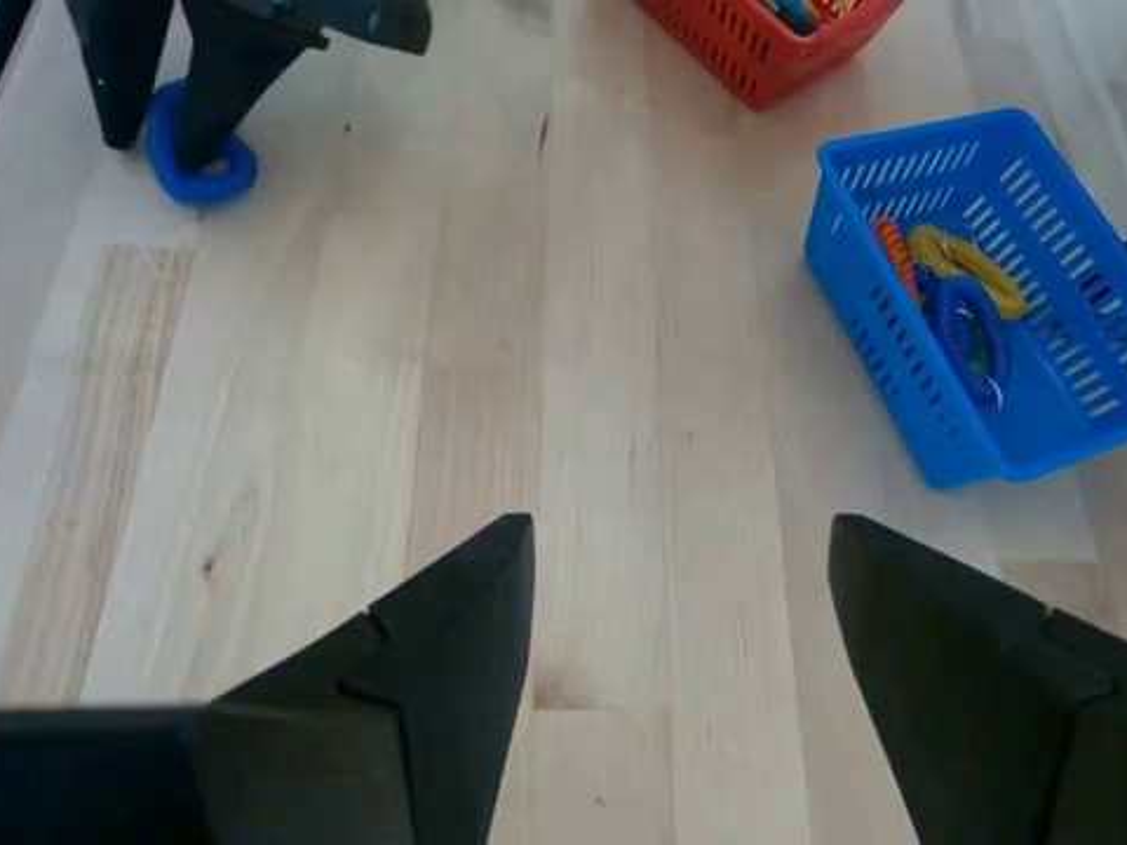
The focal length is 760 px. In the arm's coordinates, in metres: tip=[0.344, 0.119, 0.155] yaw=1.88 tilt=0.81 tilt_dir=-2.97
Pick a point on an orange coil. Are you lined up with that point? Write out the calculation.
Orange coil: pixel (888, 233)
Spot straight below the gripper: (578, 682)
Gap right in the picture: about 0.120 m
Gap up in the picture: about 0.176 m
Picture right, in the arm's axes = (cos(yaw), sin(yaw)) = (cos(1.88), sin(1.88)) = (-0.304, 0.953)
Picture up, in the arm's axes = (-sin(yaw), cos(yaw)) = (-0.953, -0.304)
Move = gap right * picture right + gap up * picture up = 0.120 * (-0.304, 0.953) + 0.176 * (-0.953, -0.304) = (-0.204, 0.061) m
Target = tip + move = (0.344, 0.119) + (-0.204, 0.061) = (0.140, 0.180) m
Length of the move = sqrt((-0.204)^2 + 0.061^2) = 0.213 m
Lined up (within 0.02 m)? 0.213 >= 0.02, so no
